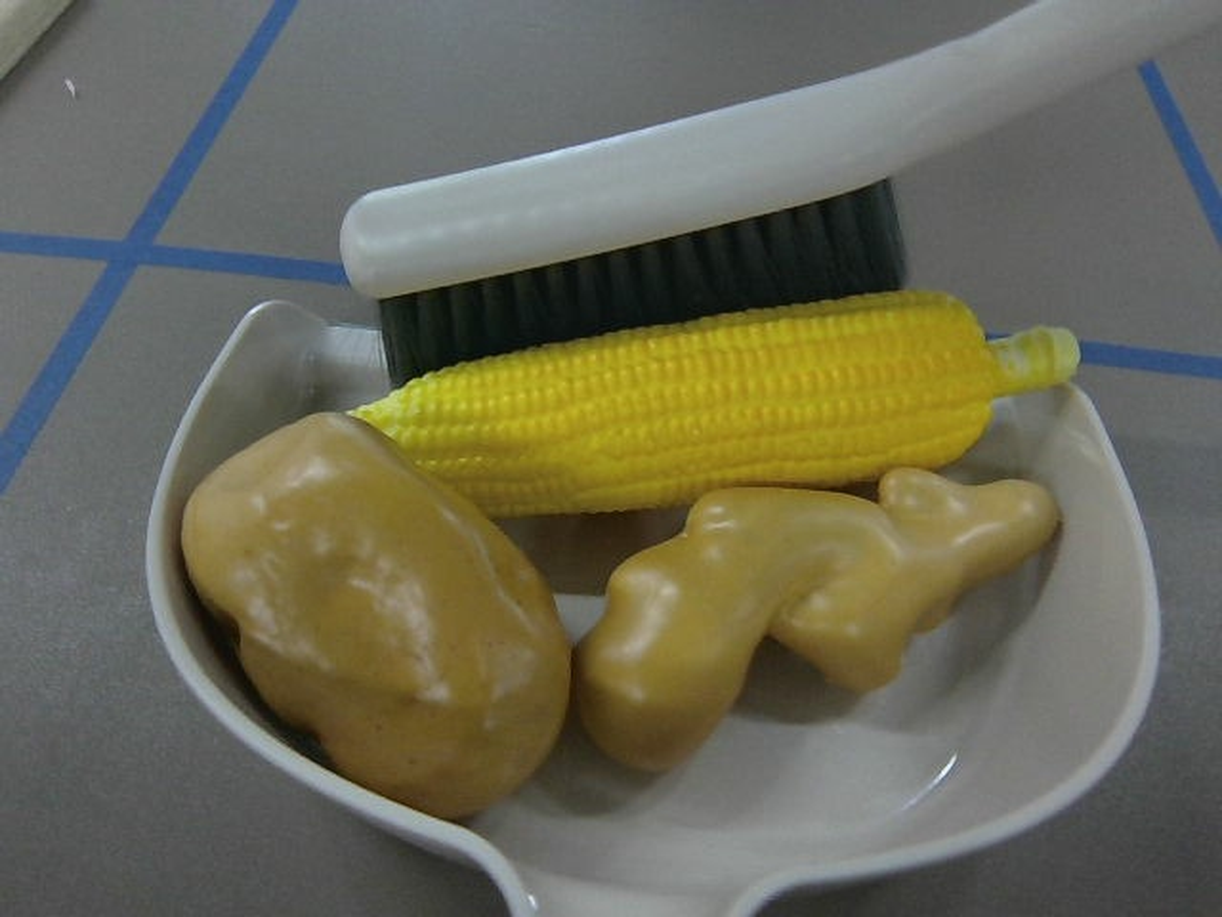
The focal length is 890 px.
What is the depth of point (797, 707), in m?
0.223
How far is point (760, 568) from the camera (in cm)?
20.7
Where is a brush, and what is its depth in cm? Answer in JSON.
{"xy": [757, 201], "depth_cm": 20.8}
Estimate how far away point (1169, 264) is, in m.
0.327
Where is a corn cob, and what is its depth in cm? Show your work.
Pixel: (837, 392)
Endpoints: (706, 317), (727, 484)
Size in pixels = sqrt((727 - 706)^2 + (484 - 317)^2) = 168 px
True size: about 4.2 cm
Depth = focal length * true size / size in pixels = 890 * 4.2 / 168 = 22.2 cm
